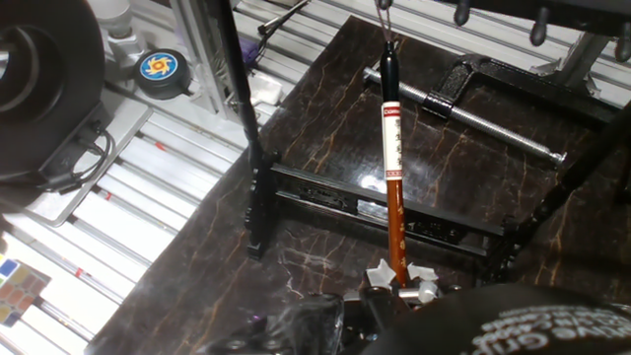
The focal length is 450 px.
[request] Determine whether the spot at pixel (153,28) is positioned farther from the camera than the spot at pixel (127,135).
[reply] Yes.
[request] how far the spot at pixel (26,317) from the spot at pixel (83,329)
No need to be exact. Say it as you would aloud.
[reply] Sixty-six millimetres.
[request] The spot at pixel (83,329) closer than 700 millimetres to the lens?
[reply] Yes.
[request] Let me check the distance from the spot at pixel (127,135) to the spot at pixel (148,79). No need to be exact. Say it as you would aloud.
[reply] Eighty-five millimetres.
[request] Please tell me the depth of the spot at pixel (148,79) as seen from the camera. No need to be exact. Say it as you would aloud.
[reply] Six hundred fifteen millimetres.
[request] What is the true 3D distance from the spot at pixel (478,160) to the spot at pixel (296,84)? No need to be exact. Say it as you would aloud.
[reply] Two hundred seventy millimetres.
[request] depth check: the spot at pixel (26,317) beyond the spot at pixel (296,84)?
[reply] No.
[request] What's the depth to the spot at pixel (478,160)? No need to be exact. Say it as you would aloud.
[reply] Five hundred seventy millimetres.
